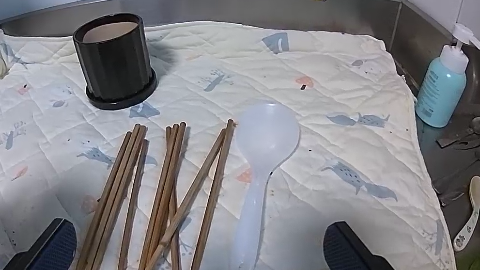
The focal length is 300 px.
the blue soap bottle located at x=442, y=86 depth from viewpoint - 12.4 inches
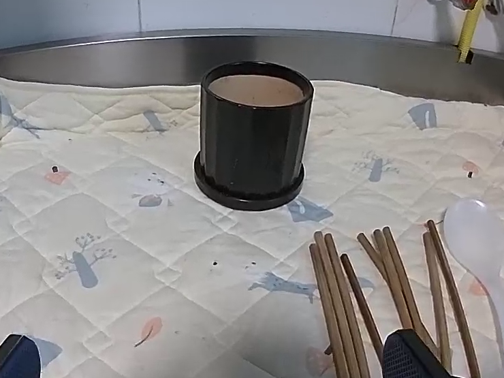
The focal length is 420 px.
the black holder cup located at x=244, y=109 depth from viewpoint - 13.3 inches
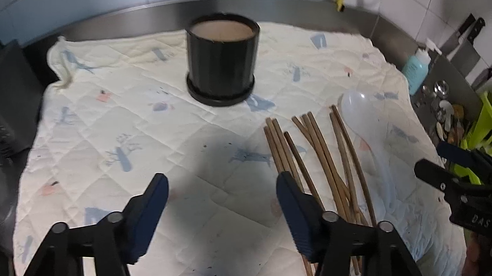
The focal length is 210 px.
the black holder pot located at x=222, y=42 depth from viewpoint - 9.3 inches
